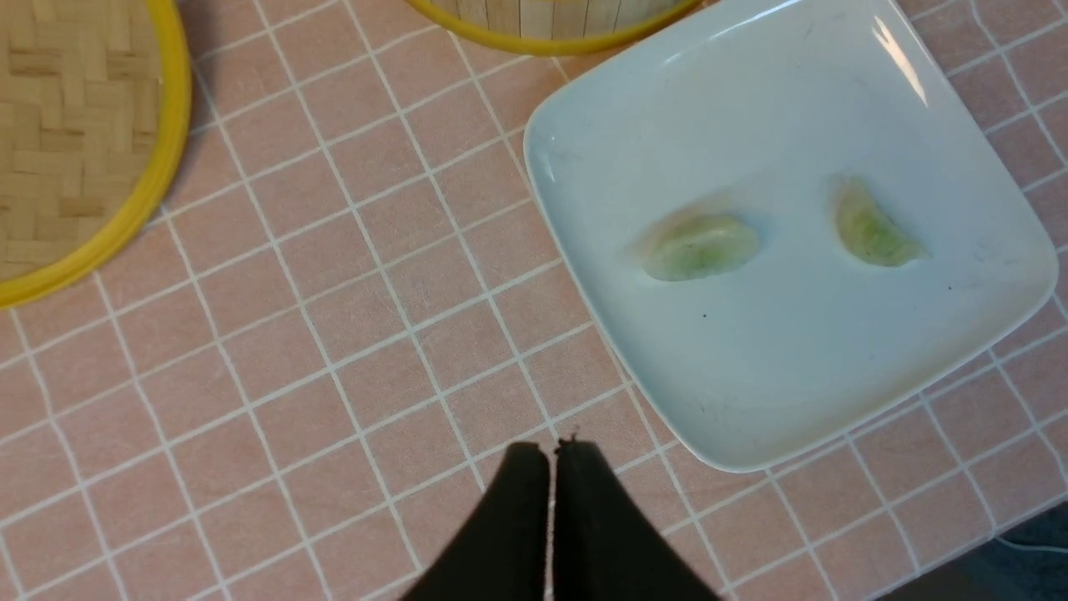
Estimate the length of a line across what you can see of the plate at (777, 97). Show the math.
Real size ≈ 23.9 cm
Edges: (601, 327), (960, 102)
Size in pixels = √((960 − 601)² + (327 − 102)²) = 424 px
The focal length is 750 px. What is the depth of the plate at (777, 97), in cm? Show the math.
Depth = focal length × real size ÷ size in pixels = 750 × 23.9 ÷ 424 = 42.3 cm
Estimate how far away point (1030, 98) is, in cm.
44.4
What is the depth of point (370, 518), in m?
0.401
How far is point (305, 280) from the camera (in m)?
0.418
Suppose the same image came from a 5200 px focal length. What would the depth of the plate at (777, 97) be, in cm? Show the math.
Depth = focal length × real size ÷ size in pixels = 5200 × 23.9 ÷ 424 = 293.1 cm
